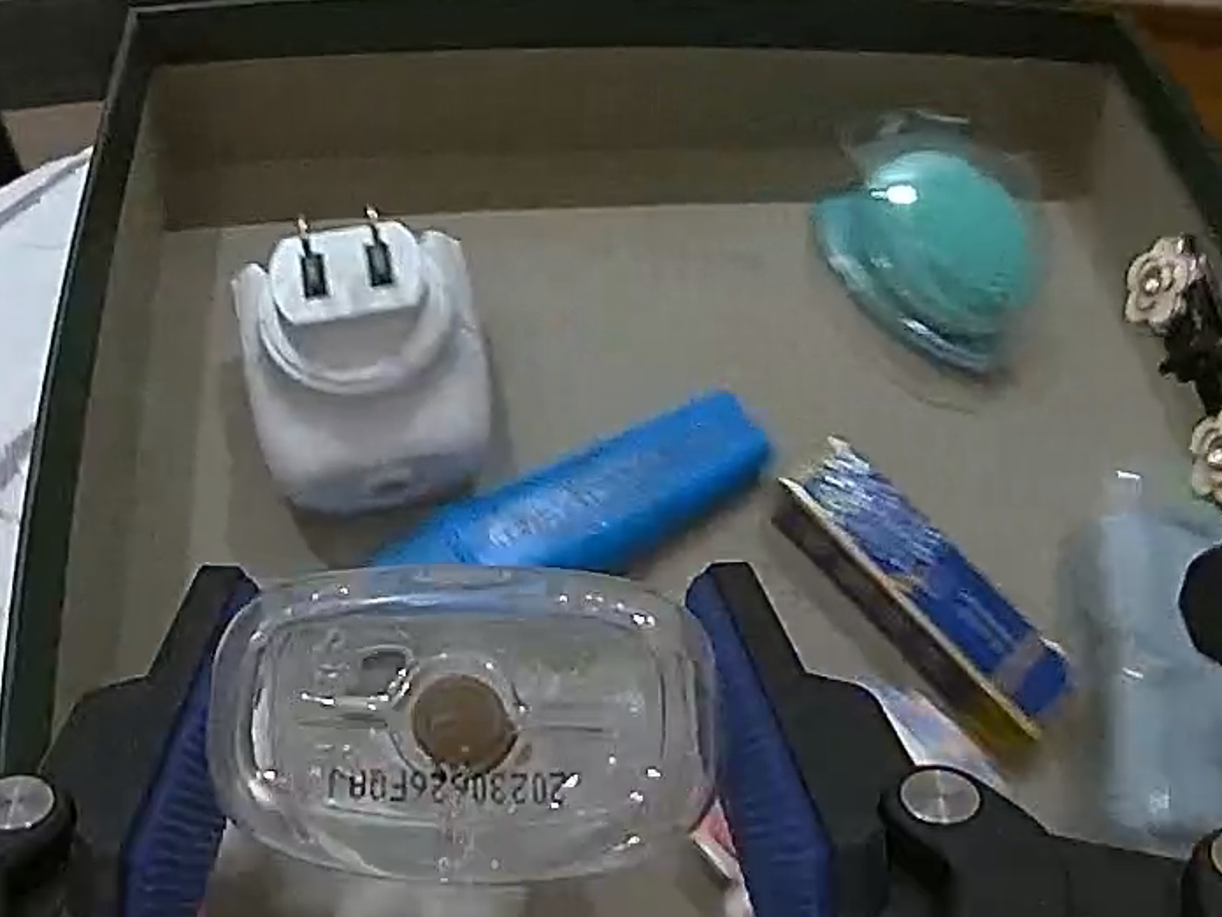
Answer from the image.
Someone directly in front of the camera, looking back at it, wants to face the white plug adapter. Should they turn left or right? right
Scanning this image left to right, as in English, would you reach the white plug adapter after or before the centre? before
